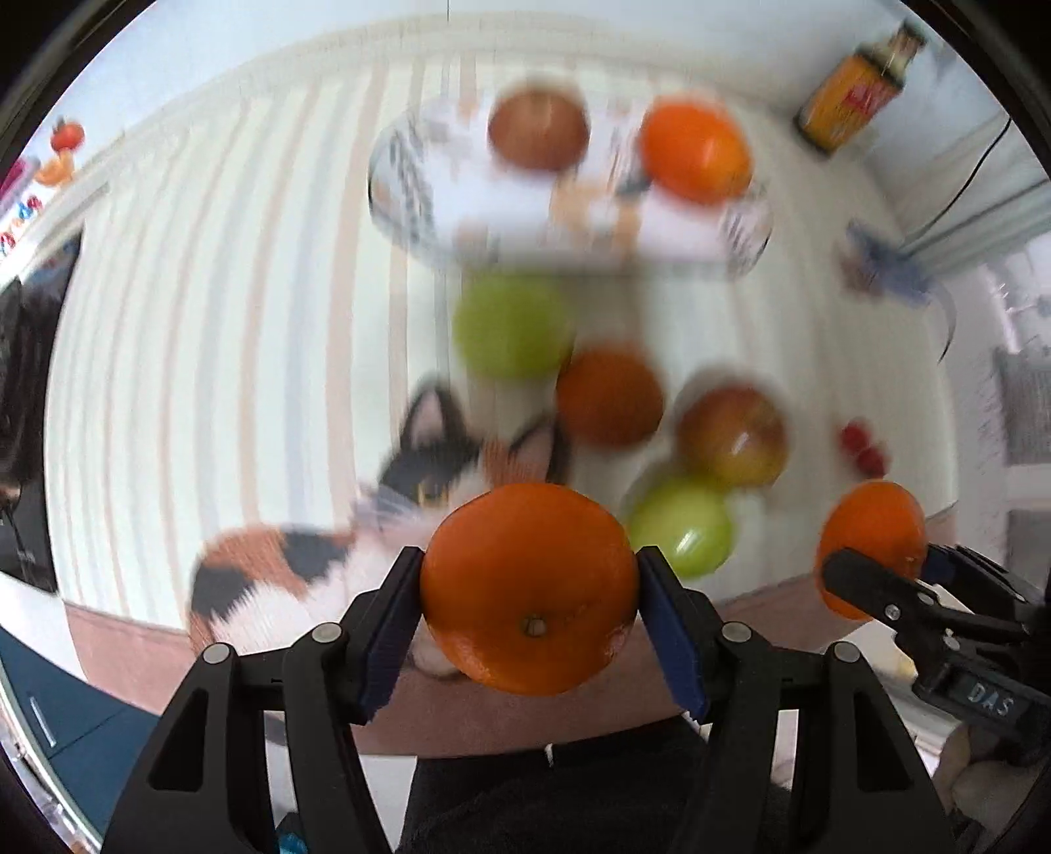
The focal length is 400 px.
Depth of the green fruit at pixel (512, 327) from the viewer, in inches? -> ~6.7 in
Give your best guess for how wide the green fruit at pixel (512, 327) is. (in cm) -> ~5.5 cm
